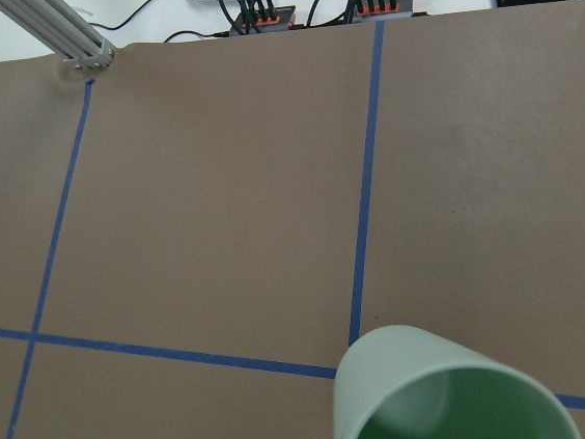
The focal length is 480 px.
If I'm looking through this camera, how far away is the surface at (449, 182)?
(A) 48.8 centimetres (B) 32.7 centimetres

A

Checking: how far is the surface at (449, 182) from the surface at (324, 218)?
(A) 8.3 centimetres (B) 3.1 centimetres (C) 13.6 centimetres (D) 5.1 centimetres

C

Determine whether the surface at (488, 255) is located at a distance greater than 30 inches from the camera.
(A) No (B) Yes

A

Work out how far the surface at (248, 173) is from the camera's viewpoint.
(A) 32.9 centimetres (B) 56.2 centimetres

B

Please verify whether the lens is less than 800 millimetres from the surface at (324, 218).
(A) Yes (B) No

A

